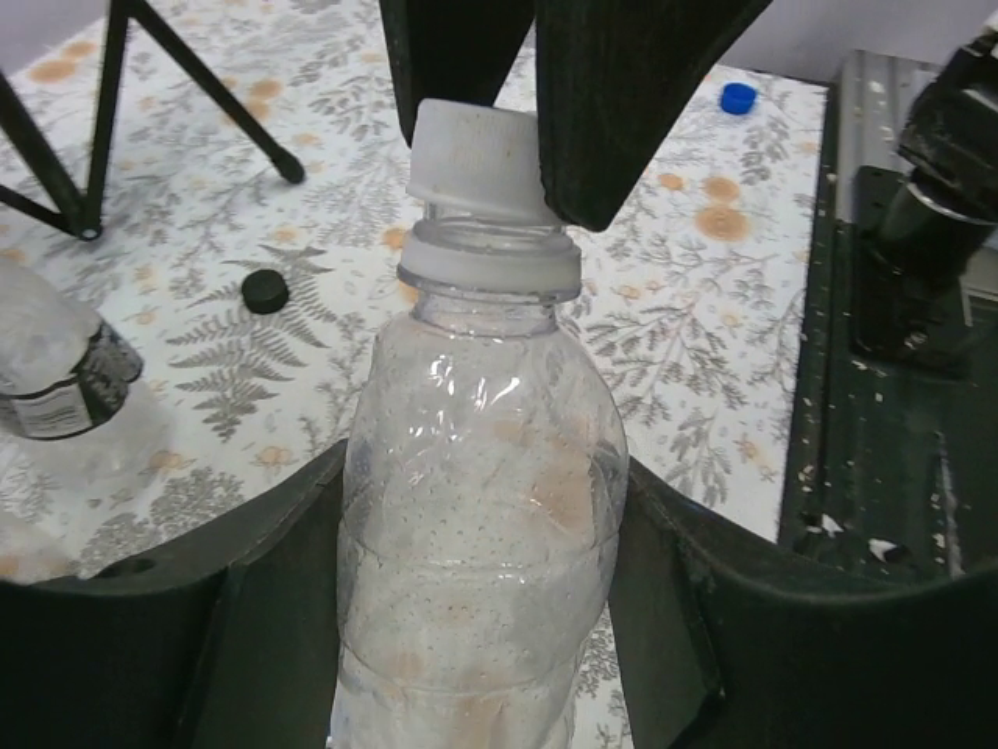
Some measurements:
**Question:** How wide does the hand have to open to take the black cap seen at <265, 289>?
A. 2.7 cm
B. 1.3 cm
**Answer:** A

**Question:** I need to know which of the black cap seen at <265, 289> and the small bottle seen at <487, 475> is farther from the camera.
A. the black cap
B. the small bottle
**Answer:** A

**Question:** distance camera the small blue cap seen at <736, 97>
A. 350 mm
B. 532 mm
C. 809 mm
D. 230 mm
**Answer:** B

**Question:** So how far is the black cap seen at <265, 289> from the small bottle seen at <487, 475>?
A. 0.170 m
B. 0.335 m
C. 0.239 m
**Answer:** B

